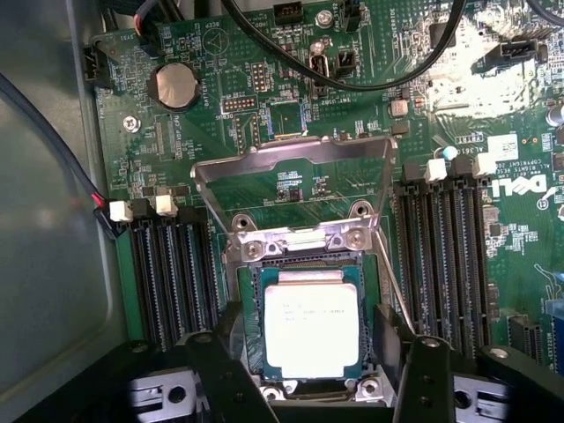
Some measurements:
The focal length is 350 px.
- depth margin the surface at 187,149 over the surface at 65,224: 2.5 cm
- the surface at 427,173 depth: 14.3 cm
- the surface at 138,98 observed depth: 16.2 cm
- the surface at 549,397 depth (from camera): 7.6 cm
